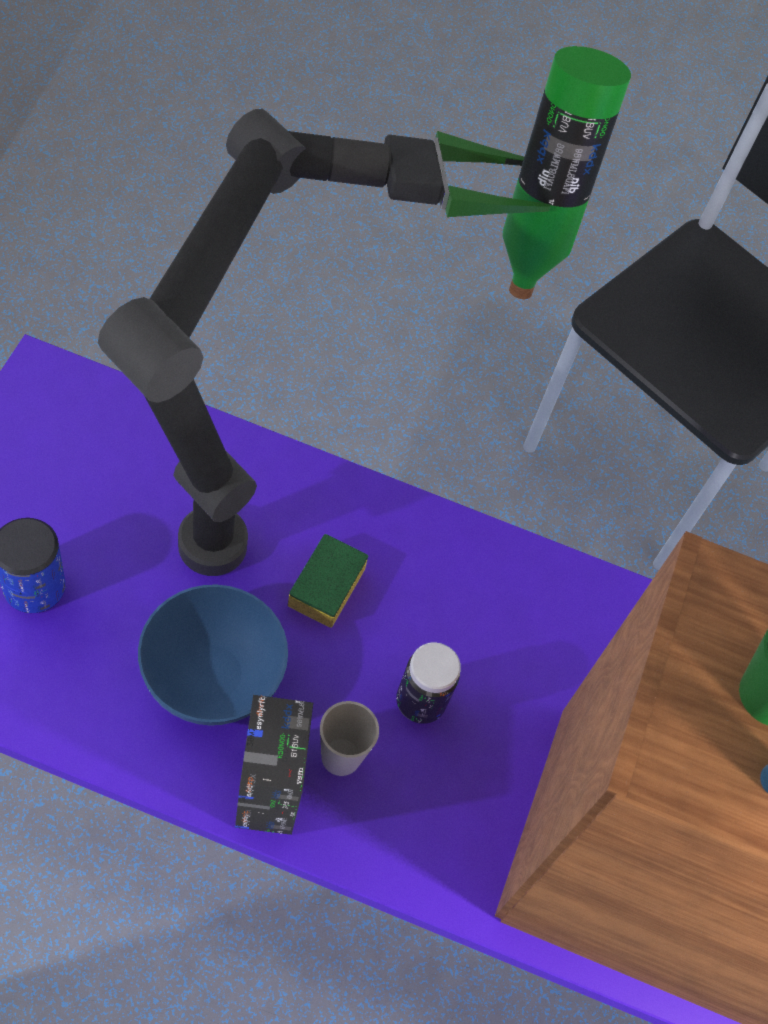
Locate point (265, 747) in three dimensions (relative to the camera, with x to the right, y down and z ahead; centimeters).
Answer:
(-12.3, 24.4, 137.4)

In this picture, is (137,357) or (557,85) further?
(557,85)

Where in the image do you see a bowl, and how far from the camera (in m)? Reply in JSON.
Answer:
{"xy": [212, 654], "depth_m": 1.587}

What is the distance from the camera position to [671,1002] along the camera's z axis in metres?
1.461

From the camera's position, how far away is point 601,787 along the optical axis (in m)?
1.119

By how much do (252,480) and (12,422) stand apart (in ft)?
1.305

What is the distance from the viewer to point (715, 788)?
3.605 feet

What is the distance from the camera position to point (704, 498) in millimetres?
2542

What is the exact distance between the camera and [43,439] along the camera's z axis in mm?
1706

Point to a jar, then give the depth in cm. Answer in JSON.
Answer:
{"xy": [428, 683], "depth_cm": 148.8}

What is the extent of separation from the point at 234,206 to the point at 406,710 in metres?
0.610

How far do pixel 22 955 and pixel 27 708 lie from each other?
3.044ft

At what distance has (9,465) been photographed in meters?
1.681

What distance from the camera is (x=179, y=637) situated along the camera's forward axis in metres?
1.580

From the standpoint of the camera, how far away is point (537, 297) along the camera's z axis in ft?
10.248

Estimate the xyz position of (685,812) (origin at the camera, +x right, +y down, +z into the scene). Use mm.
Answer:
(247, 246, 1085)

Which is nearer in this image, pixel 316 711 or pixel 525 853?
pixel 525 853

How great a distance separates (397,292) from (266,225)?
35.3 cm

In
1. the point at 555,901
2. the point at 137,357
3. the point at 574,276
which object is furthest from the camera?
the point at 574,276
